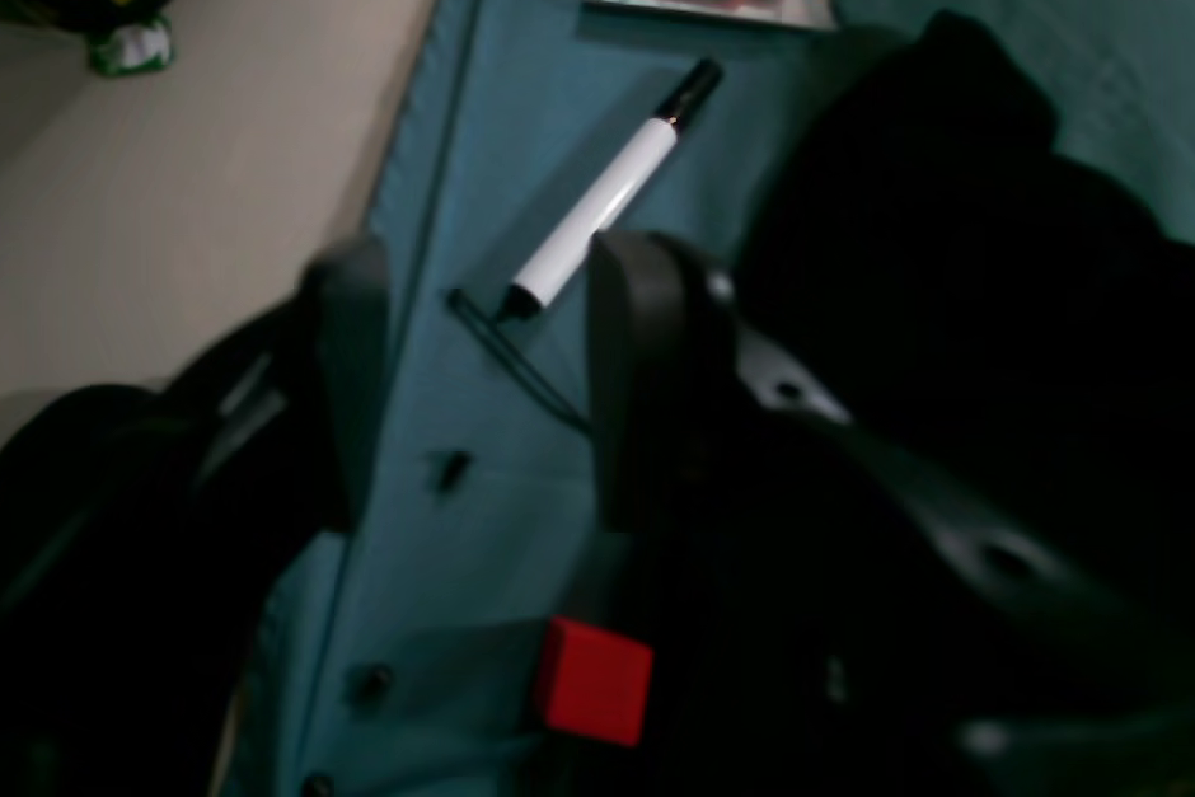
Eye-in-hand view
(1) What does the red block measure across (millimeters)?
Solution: Roughly 35 mm.
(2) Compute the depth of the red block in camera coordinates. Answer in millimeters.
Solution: Roughly 220 mm.
